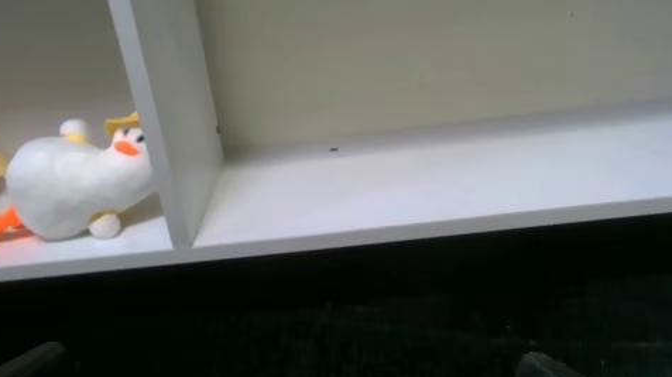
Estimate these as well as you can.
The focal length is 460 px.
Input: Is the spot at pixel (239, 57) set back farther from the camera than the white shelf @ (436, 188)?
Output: Yes
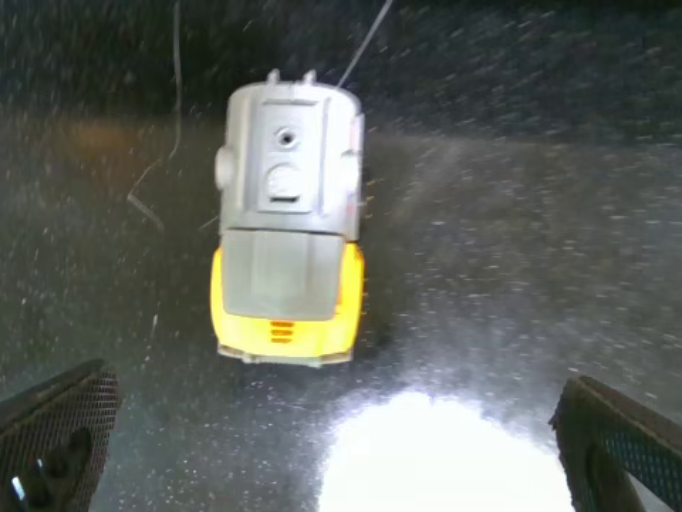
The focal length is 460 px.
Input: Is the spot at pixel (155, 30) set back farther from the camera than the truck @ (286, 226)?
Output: Yes
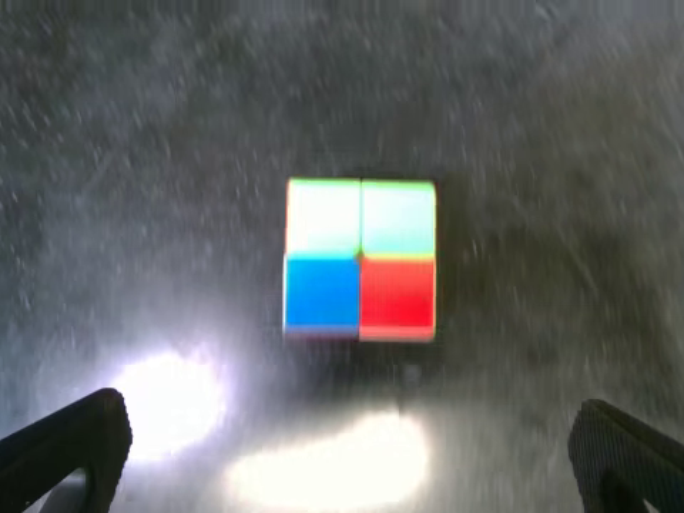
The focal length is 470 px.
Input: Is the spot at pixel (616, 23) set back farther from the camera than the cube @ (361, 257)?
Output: Yes
